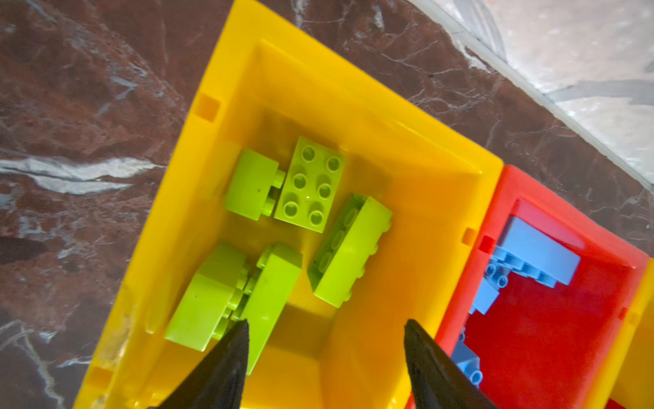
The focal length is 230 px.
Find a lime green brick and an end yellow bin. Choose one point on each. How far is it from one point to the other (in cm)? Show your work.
Lime green brick: at (257, 173), depth ≈ 12.2 cm
End yellow bin: at (264, 60), depth ≈ 8.1 cm
Gap in the image plane ≈ 3.6 cm
Depth gap = 12.2 − 8.1 = 4.1 cm
Total distance = √(gap in the image plane² + depth gap²) = √(3.6² + 4.1²) = 5.5 cm
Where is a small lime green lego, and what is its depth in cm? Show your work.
Pixel: (348, 246)
Edge pixels: (320, 298), (376, 200)
Size in pixels = √((376 − 320)² + (298 − 200)²) = 113 px
True size ≈ 6.4 cm
Distance = focal length × true size / size in pixels = 230 × 6.4 / 113 = 13.0 cm
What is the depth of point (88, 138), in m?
0.130
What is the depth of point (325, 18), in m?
0.150
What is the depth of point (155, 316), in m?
0.088
